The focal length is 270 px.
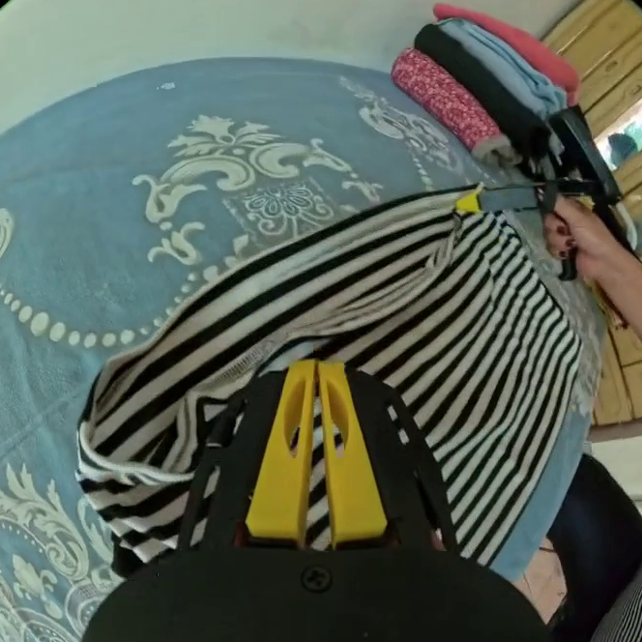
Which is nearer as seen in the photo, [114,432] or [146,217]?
[114,432]

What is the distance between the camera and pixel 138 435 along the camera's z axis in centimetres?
12.3

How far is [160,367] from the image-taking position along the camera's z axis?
0.469 ft

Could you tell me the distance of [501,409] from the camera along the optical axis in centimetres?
21.0

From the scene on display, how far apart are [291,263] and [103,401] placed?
0.504ft

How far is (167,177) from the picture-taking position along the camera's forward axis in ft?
0.666

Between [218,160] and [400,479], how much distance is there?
0.920 feet

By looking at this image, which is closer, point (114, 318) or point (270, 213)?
point (114, 318)

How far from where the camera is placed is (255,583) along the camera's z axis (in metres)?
0.036

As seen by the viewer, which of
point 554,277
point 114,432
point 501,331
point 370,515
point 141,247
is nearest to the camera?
point 370,515

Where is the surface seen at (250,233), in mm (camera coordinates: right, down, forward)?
(-54, -70, 207)

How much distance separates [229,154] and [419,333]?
9.47 inches

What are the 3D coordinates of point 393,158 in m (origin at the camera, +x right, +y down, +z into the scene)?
(0.093, -0.215, 0.320)

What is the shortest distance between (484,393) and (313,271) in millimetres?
180

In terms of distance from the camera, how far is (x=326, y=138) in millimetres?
291

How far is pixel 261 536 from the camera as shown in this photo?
5.2 centimetres

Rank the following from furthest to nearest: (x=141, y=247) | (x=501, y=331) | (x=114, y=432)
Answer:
(x=501, y=331)
(x=141, y=247)
(x=114, y=432)

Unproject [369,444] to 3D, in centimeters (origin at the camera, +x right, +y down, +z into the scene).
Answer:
(1.6, 3.8, 7.8)

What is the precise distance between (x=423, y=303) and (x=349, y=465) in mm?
181

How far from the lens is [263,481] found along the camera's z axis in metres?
0.065

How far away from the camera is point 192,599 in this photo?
0.101ft

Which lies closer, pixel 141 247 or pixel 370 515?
pixel 370 515

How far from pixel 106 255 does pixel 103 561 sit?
21.6 cm
